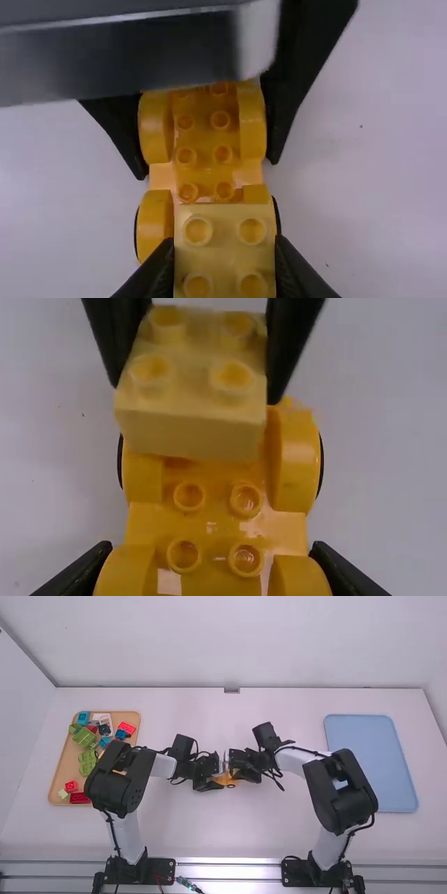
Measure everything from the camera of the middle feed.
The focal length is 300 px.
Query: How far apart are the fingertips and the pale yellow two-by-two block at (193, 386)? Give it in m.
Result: 0.056 m
